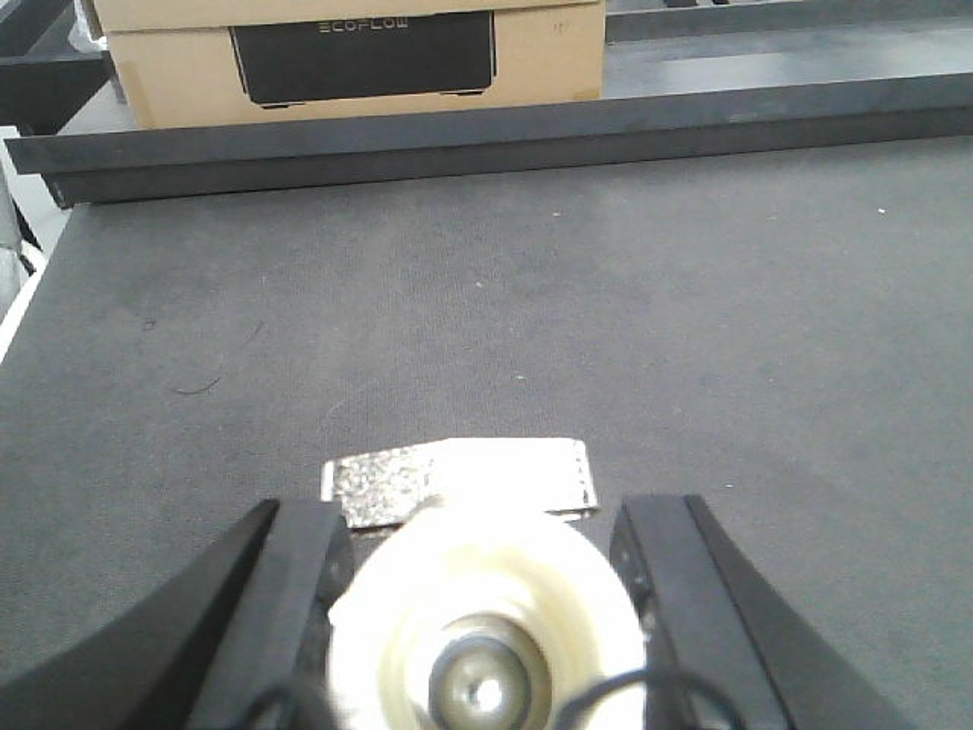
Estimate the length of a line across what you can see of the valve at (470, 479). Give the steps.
Real size ≈ 5.7 cm
Edge pixels: (321, 489), (591, 472)
Size in pixels = sqrt((591 - 321)^2 + (489 - 472)^2) = 271 px
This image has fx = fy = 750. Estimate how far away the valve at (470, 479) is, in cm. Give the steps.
Distance = focal length * real size / size in pixels = 750 * 5.7 / 271 = 15.8 cm
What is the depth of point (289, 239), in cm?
75.6
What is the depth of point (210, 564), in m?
0.098
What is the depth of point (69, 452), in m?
0.577
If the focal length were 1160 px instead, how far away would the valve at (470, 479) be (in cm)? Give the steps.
Distance = focal length * real size / size in pixels = 1160 * 5.7 / 271 = 24.4 cm
